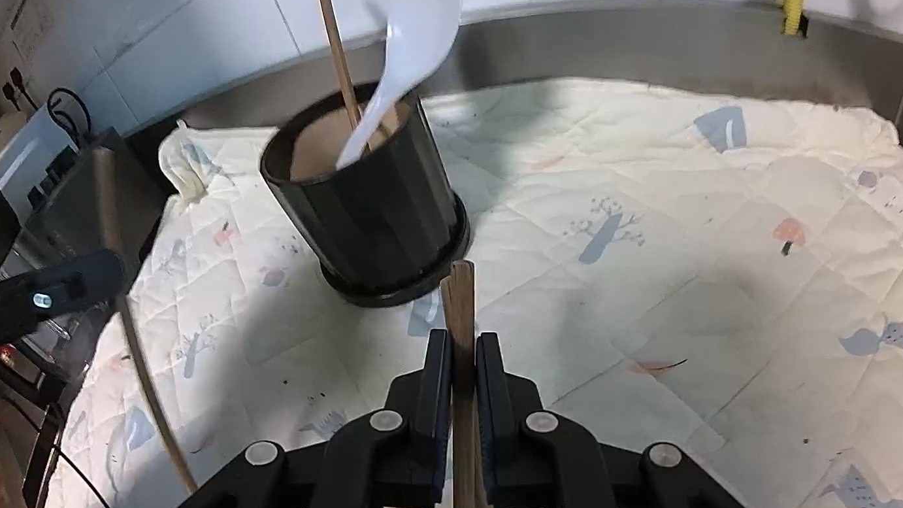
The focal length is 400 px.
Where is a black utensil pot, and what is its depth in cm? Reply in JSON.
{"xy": [383, 224], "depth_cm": 21.8}
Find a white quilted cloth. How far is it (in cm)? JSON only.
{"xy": [736, 280], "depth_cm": 20.4}
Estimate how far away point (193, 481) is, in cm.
18.6
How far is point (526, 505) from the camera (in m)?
0.068
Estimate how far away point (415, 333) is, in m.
0.243
